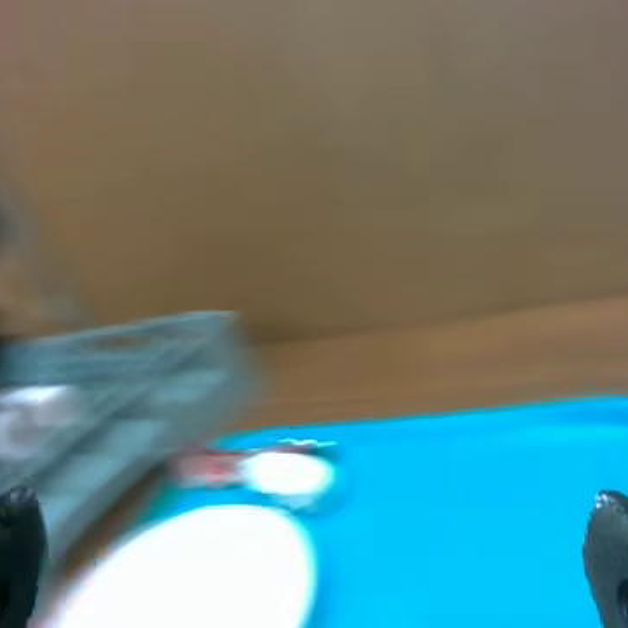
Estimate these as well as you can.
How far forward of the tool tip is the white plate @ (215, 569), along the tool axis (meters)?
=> approx. 0.209 meters
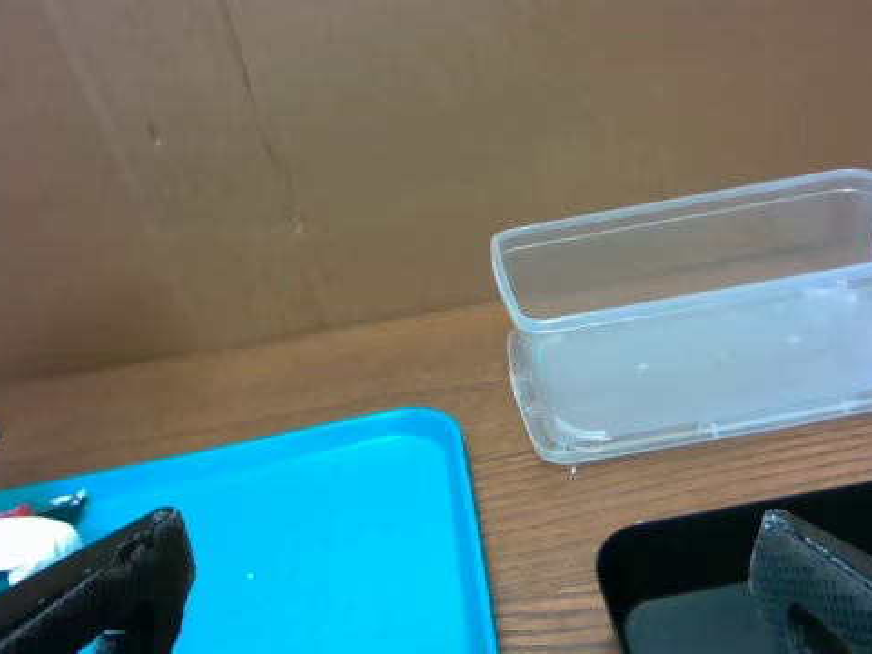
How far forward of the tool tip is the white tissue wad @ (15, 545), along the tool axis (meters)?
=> approx. 0.191 meters
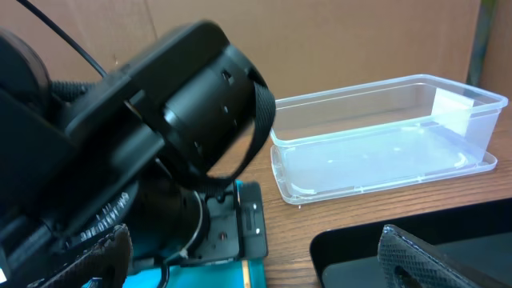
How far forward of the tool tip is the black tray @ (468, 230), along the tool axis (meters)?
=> approx. 0.143 meters
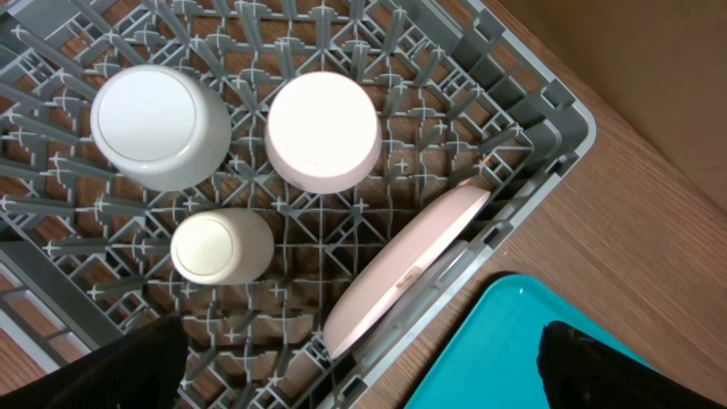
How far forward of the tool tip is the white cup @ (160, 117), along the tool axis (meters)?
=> approx. 0.244 meters
